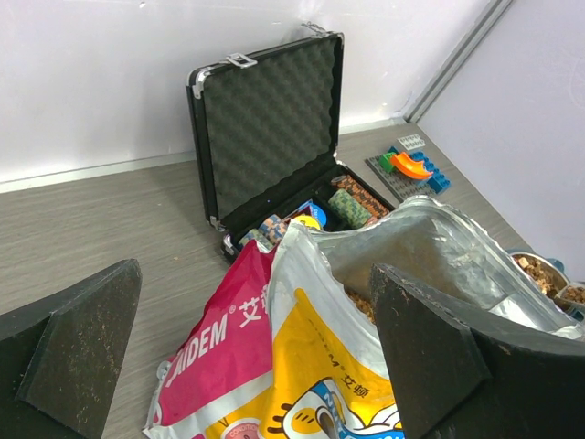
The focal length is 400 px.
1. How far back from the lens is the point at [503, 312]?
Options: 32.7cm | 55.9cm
32.7cm
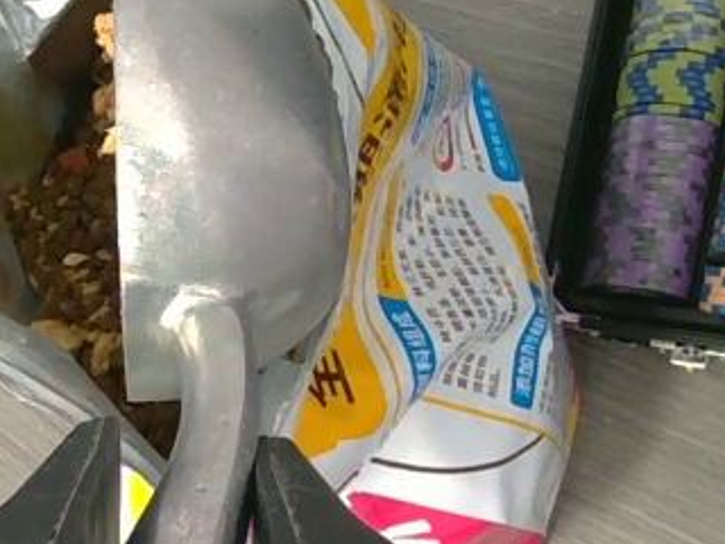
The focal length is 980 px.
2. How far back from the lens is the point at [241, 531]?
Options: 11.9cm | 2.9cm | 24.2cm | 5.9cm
11.9cm
